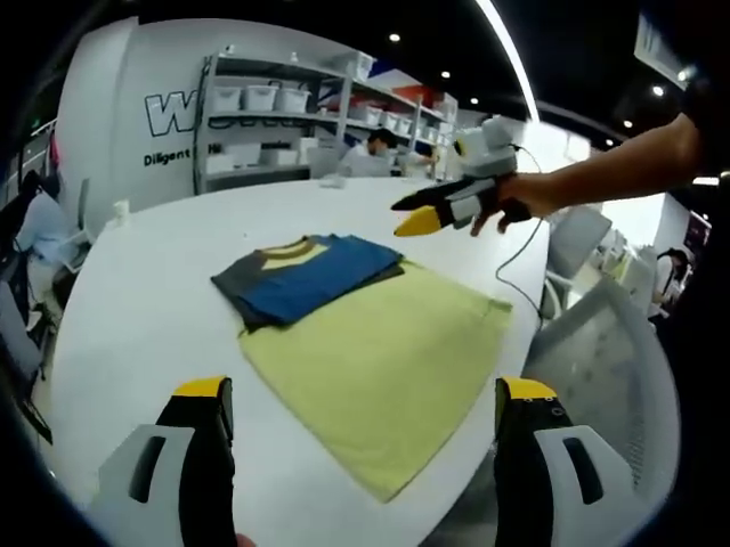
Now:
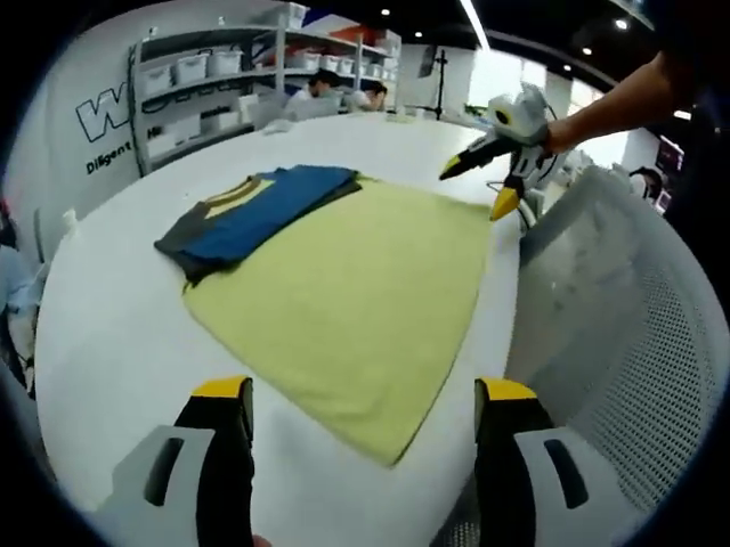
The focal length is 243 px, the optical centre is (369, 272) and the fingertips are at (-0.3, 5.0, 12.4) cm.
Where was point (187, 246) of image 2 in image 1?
[244, 293]
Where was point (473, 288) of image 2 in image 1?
[483, 377]
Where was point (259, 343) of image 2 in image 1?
[303, 396]
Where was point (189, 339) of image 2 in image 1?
[242, 378]
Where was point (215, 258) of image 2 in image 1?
[270, 314]
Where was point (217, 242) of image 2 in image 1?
[272, 298]
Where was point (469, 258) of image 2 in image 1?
[485, 351]
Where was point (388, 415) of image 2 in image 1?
[391, 466]
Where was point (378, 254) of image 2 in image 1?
[409, 341]
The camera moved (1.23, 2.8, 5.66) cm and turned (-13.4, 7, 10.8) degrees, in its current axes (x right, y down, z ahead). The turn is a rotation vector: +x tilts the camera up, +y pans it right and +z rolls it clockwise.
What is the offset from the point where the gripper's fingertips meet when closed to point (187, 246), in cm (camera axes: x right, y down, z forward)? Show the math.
Match in image 1: (244, 293)
Lens distortion: too large to triangulate
Estimated depth: about 23.8 cm
Right of the camera: about -22.6 cm
Down from the camera: about -3.2 cm
Offset = (right, down, depth) - fingertips = (-22.6, -3.2, 23.8) - (-0.3, 5.0, 12.4) = (-22.3, -8.2, 11.4) cm
Is that point where the fingertips would close? no
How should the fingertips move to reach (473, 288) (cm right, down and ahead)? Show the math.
Match in image 1: (483, 377)
Lens distortion: too large to triangulate
Estimated depth: about 22.5 cm
Right of the camera: about 10.3 cm
Down from the camera: about 1.6 cm
Offset = (right, down, depth) - fingertips = (10.3, 1.6, 22.5) - (-0.3, 5.0, 12.4) = (10.6, -3.4, 10.1) cm
Is that point where the fingertips would close? no
